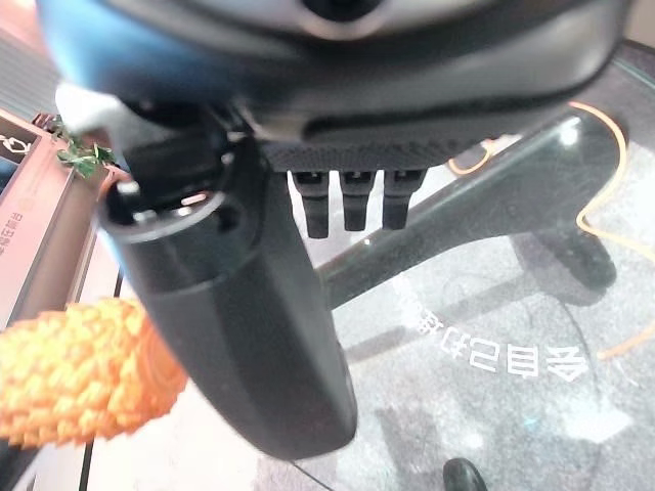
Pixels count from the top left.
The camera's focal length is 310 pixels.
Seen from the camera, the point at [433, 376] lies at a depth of 0.611 m.
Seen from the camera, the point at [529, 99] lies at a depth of 0.046 m.
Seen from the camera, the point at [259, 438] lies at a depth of 0.073 m.
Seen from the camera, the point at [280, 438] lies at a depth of 0.073 m.
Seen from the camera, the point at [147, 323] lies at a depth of 0.131 m.
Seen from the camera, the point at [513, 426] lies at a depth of 0.512 m.
